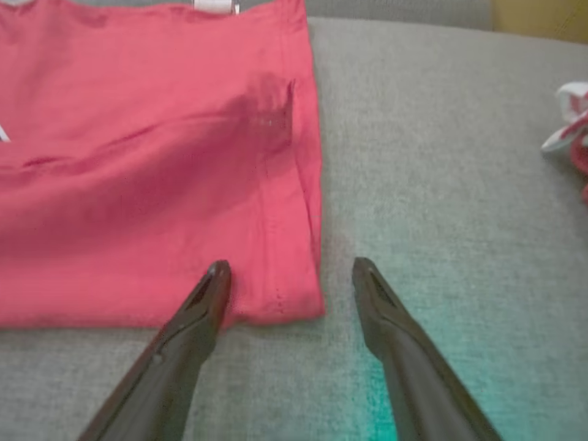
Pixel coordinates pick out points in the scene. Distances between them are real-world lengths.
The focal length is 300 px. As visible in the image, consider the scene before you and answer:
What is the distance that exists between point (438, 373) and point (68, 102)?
187 mm

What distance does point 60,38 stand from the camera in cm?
18.5

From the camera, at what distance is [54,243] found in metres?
0.097

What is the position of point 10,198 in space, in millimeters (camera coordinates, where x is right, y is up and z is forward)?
(-95, 8, 96)

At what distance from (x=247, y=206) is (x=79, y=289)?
6.2cm

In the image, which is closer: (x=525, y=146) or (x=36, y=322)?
(x=36, y=322)

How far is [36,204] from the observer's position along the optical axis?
9.5cm

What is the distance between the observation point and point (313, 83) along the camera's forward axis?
15.3cm

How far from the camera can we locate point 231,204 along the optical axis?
0.113 metres

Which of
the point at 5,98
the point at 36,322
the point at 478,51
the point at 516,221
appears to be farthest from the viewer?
the point at 478,51

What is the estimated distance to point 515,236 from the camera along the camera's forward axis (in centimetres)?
11.9

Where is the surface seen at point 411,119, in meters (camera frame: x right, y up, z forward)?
(0.058, 0.050, 0.155)

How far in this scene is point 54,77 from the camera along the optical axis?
0.160m

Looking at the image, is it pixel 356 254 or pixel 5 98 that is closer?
pixel 356 254

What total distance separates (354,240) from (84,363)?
3.82 inches

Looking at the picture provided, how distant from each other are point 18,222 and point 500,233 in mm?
173

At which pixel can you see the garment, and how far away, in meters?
(77, 214), 0.098 meters

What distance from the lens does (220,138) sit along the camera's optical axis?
0.107 meters
